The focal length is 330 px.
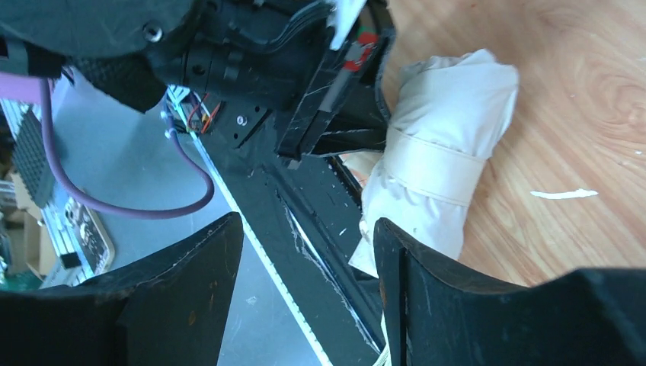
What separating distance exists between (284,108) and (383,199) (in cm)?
8.2

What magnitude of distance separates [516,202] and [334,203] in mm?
144

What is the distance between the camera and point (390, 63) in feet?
0.86

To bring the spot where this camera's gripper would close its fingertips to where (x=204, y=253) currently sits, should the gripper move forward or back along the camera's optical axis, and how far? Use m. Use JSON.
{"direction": "back", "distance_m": 0.048}

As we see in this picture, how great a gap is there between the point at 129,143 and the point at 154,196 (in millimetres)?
92

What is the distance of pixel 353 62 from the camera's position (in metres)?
0.15

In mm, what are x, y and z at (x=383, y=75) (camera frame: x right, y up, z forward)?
(52, 86, 266)

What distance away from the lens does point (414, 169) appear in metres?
0.19

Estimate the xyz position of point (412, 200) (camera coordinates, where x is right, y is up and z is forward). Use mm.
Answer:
(54, -11, 192)

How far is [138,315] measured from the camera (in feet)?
0.22

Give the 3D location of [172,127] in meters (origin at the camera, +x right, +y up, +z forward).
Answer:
(-0.185, 0.067, 0.410)

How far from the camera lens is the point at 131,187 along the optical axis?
47.5 cm

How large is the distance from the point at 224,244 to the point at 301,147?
0.09 m

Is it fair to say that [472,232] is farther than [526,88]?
Yes

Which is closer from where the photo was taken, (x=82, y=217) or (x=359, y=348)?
(x=359, y=348)

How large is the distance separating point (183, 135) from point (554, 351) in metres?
0.42

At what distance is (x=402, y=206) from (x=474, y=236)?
0.265 ft

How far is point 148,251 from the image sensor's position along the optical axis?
46.4 cm

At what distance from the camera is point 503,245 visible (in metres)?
0.23

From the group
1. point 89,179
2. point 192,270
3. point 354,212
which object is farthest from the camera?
point 89,179

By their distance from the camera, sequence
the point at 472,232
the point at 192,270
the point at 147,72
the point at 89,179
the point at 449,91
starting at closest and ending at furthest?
the point at 192,270 < the point at 147,72 < the point at 449,91 < the point at 472,232 < the point at 89,179

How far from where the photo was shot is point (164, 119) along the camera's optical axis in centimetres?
42.1

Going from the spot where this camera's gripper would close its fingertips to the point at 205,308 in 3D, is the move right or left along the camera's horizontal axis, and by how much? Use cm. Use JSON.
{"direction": "left", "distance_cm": 3.0}

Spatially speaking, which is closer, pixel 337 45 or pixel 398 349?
pixel 398 349

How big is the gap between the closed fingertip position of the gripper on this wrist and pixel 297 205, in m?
0.17

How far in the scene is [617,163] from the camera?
0.634ft

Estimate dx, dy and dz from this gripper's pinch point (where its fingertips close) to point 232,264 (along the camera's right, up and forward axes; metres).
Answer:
(-0.029, -0.016, -0.018)
